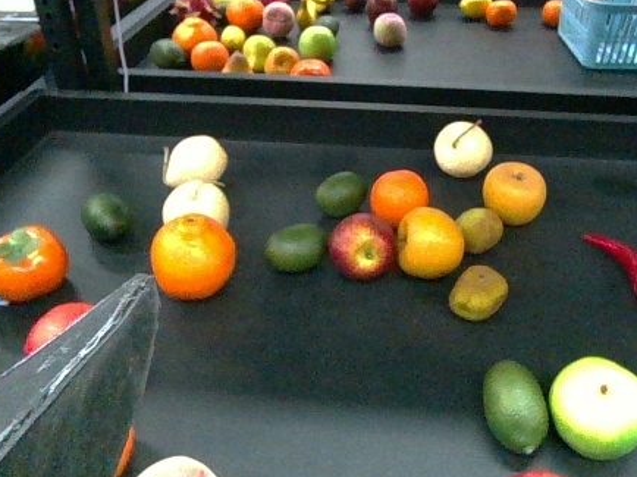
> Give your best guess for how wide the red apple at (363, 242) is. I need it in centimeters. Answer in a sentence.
From the image, the width of the red apple at (363, 242) is estimated at 7.9 cm.
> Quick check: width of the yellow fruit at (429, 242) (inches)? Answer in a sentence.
In reality, the yellow fruit at (429, 242) is 3.2 in wide.
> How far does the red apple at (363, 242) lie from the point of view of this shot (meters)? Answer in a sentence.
The camera is separated from the red apple at (363, 242) by 0.689 m.
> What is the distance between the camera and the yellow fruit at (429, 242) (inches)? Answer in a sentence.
The yellow fruit at (429, 242) has a depth from the camera of 27.1 in.
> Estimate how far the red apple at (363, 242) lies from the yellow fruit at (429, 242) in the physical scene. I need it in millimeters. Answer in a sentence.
The yellow fruit at (429, 242) and the red apple at (363, 242) are 78 mm apart.
